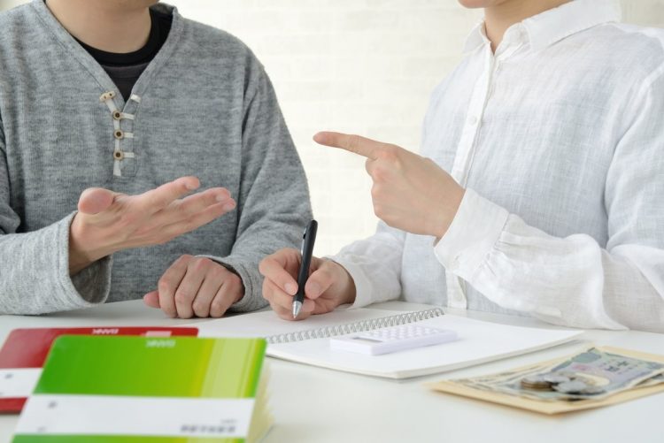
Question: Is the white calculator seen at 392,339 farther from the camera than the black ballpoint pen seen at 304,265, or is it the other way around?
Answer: The farther one is the black ballpoint pen.

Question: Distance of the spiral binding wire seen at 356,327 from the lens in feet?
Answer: The spiral binding wire seen at 356,327 sits about 4.4 ft away.

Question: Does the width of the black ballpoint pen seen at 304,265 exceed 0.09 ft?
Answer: Nope.

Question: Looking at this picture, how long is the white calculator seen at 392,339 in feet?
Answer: I make the white calculator seen at 392,339 about 0.4 ft.

